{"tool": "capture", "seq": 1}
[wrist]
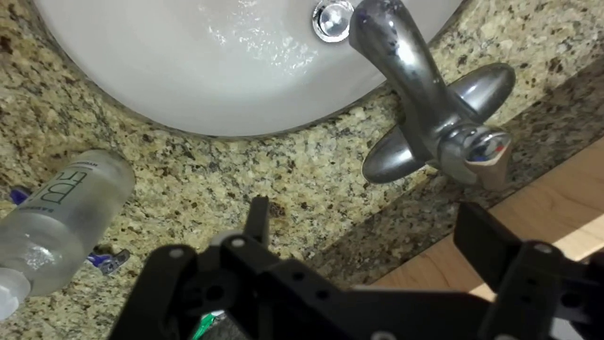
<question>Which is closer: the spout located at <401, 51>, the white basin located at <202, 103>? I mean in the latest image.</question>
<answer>spout</answer>
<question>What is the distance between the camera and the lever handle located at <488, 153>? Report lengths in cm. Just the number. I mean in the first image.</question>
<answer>19.5</answer>
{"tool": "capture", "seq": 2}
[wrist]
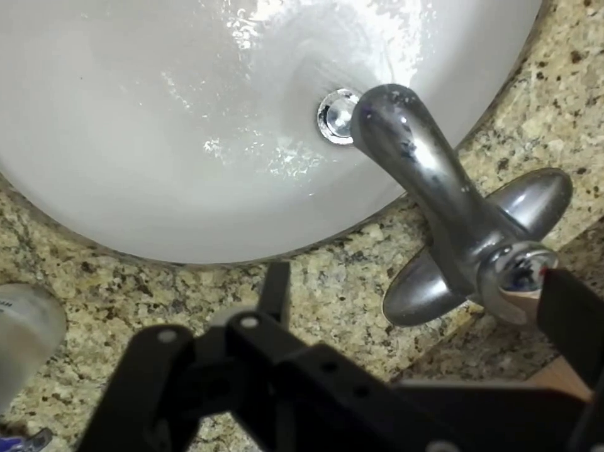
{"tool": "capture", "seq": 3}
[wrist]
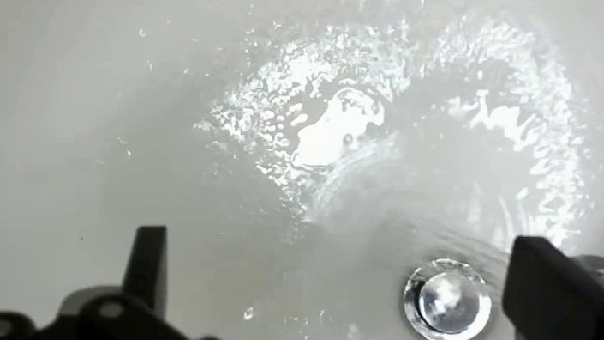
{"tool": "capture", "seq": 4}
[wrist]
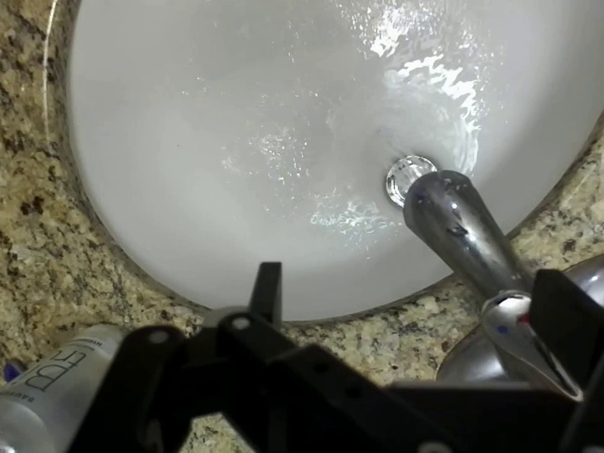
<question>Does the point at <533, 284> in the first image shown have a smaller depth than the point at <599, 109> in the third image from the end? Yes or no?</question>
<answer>Yes.</answer>
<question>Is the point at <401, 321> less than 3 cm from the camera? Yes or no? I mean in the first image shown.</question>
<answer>No.</answer>
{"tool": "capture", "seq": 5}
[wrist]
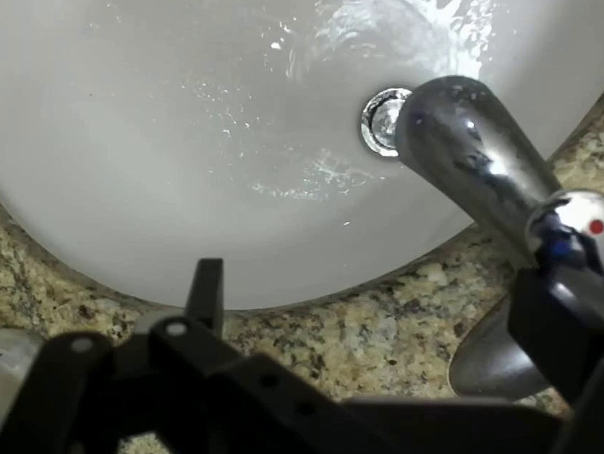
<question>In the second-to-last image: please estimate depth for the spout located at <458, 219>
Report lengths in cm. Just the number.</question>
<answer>23.7</answer>
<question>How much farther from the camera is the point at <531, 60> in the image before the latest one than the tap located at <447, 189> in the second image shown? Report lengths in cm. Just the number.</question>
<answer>8.0</answer>
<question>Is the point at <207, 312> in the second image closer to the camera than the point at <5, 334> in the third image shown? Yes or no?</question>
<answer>No.</answer>
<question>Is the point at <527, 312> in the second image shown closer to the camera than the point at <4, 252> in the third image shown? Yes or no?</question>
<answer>Yes.</answer>
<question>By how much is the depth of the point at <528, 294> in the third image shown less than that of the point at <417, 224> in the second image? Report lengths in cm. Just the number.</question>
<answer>16.1</answer>
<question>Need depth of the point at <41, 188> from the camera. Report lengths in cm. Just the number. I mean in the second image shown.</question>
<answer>32.4</answer>
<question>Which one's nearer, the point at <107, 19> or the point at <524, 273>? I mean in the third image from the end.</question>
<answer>point at <524, 273></answer>
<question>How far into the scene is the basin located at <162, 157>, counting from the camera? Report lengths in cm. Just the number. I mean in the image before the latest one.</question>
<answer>38.1</answer>
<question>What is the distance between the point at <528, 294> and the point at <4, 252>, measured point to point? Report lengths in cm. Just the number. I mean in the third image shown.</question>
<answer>24.9</answer>
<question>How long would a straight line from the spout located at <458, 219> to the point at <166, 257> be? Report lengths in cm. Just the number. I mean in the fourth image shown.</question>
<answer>23.4</answer>
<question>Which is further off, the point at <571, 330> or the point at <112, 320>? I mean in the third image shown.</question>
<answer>point at <571, 330></answer>
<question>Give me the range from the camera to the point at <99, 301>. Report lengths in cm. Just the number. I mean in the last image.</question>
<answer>29.9</answer>
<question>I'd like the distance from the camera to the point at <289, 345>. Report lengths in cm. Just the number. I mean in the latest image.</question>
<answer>29.6</answer>
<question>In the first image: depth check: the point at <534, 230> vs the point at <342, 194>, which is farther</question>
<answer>point at <342, 194></answer>
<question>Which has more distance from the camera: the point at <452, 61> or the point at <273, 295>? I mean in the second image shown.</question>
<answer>point at <452, 61></answer>
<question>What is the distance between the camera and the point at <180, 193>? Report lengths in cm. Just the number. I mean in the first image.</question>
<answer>34.6</answer>
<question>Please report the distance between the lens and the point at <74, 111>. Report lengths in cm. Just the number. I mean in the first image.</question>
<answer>30.2</answer>
